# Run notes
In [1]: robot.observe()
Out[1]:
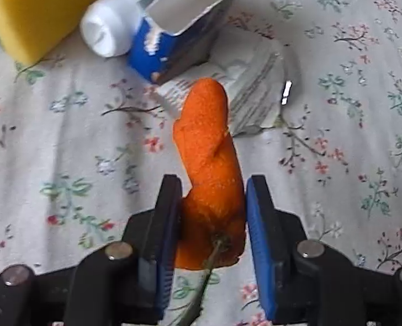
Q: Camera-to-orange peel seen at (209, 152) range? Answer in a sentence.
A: Measured from the camera, the orange peel seen at (209, 152) is 11.2 centimetres away.
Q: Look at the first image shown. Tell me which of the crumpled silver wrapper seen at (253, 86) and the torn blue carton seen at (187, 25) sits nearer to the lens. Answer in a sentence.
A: Of the crumpled silver wrapper seen at (253, 86) and the torn blue carton seen at (187, 25), the lower depth value goes to the torn blue carton.
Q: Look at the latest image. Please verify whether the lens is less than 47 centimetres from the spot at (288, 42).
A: yes
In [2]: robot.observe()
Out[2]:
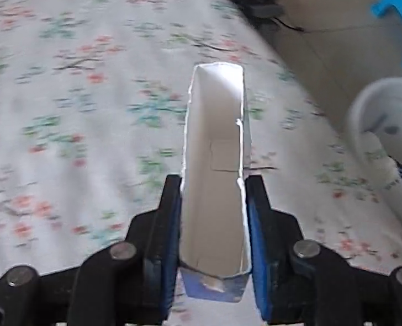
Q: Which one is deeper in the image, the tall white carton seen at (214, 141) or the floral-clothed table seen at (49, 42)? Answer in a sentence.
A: Between the floral-clothed table seen at (49, 42) and the tall white carton seen at (214, 141), the object deeper in the scene is the floral-clothed table.
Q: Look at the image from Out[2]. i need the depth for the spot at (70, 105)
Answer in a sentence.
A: The picture puts the spot at (70, 105) at a depth of 23.7 centimetres.
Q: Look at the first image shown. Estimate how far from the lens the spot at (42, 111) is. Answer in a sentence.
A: Seen from the camera, the spot at (42, 111) lies at a depth of 18.3 centimetres.
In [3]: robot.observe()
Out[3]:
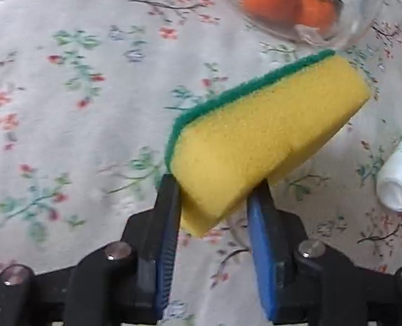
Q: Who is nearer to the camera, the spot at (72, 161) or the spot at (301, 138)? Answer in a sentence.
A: For the spot at (72, 161) versus the spot at (301, 138), closer to the camera is the spot at (301, 138).
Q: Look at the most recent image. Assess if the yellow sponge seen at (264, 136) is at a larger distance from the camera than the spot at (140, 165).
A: no
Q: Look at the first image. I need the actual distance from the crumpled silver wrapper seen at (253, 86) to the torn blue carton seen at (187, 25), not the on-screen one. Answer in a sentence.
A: distance from the crumpled silver wrapper seen at (253, 86) to the torn blue carton seen at (187, 25) is roughly 6.8 centimetres
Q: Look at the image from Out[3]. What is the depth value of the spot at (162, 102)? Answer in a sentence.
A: The distance between the lens and the spot at (162, 102) is 18.8 centimetres.
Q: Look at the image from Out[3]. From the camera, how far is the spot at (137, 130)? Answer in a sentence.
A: The spot at (137, 130) appears at a camera distance of 17.8 centimetres.
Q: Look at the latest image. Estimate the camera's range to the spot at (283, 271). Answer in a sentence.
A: The camera sees the spot at (283, 271) at a depth of 7.7 centimetres.
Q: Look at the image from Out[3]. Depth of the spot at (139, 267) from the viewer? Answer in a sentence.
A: Relative to the camera, the spot at (139, 267) sits at a depth of 7.8 centimetres.
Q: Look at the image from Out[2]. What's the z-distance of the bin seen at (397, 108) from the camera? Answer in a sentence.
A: Judging by eye, the bin seen at (397, 108) is 36.8 centimetres from the camera.
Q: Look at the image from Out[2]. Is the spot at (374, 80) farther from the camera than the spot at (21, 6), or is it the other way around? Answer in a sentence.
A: Depth comparison of the spot at (374, 80) and the spot at (21, 6): the farther is the spot at (374, 80).
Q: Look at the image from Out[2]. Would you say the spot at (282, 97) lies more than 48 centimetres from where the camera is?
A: no
